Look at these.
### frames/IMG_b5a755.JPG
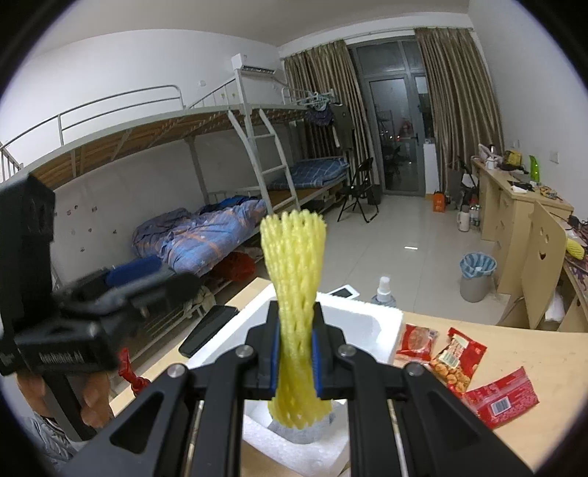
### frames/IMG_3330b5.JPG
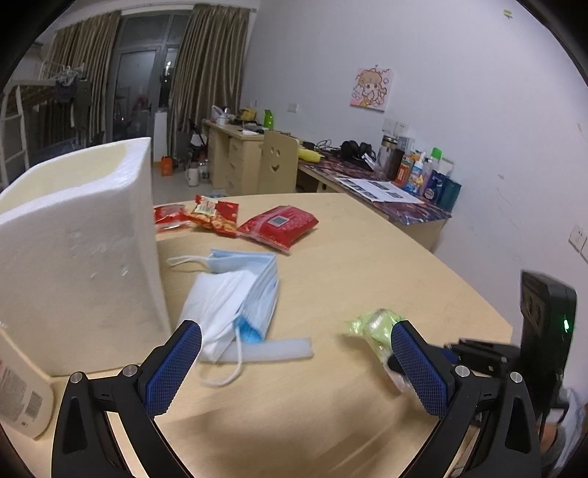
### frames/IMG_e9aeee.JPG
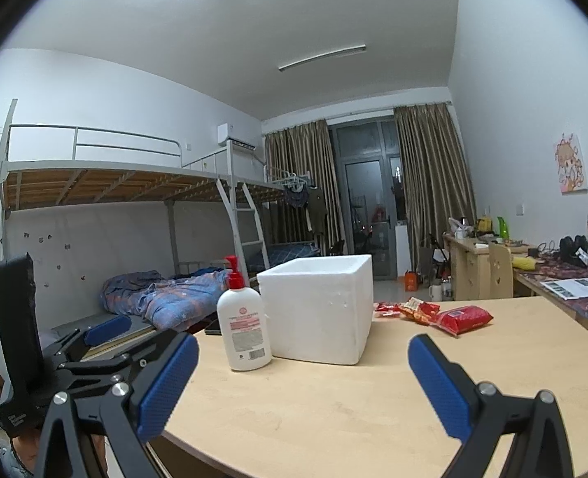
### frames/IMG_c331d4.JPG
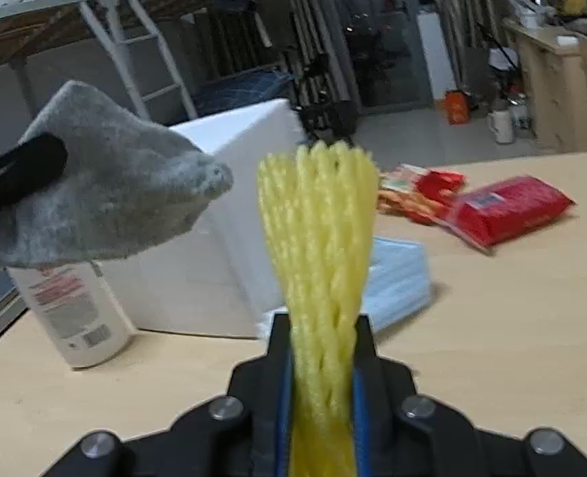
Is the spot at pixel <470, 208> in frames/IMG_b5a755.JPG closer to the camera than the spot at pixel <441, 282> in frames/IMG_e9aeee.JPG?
yes
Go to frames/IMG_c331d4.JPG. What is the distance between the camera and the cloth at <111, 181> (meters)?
0.16 m
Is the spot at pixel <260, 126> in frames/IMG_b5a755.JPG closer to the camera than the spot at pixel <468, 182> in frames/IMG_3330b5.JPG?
no
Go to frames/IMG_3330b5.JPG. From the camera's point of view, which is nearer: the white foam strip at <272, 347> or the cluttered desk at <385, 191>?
the white foam strip
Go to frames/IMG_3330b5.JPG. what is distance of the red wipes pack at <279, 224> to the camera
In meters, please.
0.34 m
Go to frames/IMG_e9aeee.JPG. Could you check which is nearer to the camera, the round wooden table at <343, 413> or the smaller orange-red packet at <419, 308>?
the round wooden table
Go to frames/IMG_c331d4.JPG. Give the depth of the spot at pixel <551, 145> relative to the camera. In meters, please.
2.18 m
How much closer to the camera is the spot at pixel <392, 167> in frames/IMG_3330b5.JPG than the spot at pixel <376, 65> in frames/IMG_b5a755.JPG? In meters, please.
1.43 m
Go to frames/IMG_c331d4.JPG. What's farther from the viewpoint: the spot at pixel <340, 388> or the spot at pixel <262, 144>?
the spot at pixel <262, 144>
